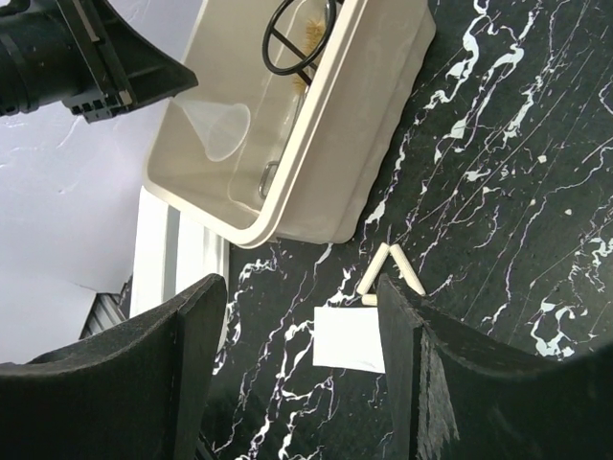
camera-to-surface at x=539, y=214 distance ... 32.0 cm.
distance from camera to the surface at x=343, y=439 ... 39.2 cm.
farther from camera (the surface at x=452, y=250 vs the surface at x=63, y=248) ... The surface at x=63, y=248.
camera range to the surface at x=169, y=244 ... 62.4 cm.
distance from the surface at x=63, y=248 to the surface at x=594, y=233 ... 71.5 cm.
distance from camera to the surface at x=594, y=233 ... 29.4 cm.
the surface at x=389, y=84 depth from viewpoint ... 37.4 cm.
